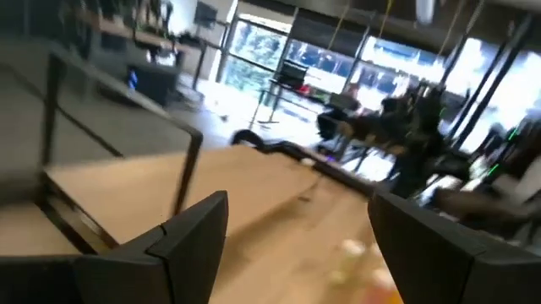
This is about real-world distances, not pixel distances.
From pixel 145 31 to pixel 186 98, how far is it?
0.829m

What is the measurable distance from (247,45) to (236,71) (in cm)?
35.1

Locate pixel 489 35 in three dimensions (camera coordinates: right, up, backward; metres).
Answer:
(2.129, 1.171, -2.667)

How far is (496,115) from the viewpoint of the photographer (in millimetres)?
2507

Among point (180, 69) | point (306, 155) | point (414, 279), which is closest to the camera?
point (414, 279)

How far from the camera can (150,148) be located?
2.544 metres

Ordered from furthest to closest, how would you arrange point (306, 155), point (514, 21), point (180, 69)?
point (180, 69) > point (514, 21) > point (306, 155)

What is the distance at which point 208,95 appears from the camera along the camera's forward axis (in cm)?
363.8

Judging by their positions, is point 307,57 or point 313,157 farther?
point 307,57

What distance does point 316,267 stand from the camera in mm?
378

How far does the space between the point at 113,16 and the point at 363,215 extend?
3.283 meters

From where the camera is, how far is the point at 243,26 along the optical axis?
3416 mm

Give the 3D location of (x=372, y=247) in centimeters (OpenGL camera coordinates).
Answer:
(17.5, -16.4, -47.9)

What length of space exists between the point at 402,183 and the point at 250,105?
297.0 cm

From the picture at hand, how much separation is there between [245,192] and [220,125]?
2939 millimetres

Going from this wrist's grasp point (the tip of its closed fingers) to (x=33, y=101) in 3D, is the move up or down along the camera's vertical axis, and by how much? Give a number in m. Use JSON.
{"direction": "up", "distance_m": 0.509}

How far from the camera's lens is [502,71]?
2.516 m

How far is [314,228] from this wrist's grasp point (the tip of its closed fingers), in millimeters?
383

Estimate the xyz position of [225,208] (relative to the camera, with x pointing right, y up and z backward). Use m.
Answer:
(-0.017, -0.019, -0.098)

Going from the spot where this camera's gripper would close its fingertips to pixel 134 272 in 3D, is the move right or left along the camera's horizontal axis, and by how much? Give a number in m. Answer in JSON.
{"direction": "left", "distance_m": 0.035}

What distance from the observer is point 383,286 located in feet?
1.272

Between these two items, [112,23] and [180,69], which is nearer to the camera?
[112,23]

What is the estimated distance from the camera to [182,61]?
3.311m

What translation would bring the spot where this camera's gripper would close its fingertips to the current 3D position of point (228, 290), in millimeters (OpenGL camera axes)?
(-58, -127, -184)

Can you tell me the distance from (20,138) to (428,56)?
12.198 feet

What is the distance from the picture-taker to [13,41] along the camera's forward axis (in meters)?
2.524

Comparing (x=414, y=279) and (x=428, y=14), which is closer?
(x=414, y=279)
